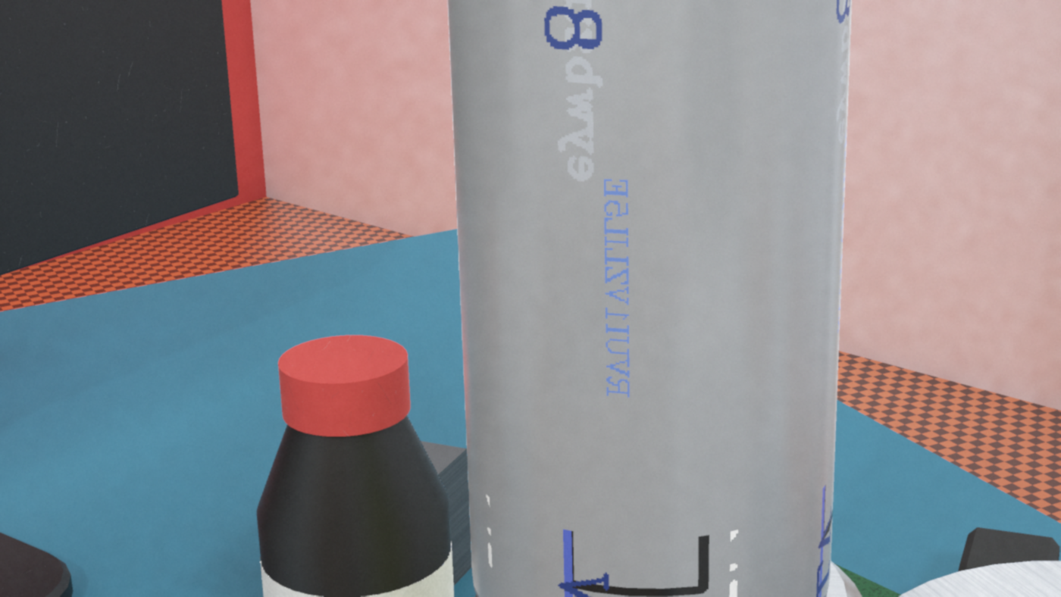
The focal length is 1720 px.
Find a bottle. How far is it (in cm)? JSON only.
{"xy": [352, 480], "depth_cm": 39.1}
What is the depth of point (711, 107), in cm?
25.7
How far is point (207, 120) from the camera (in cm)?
64.8
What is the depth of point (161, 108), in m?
0.629
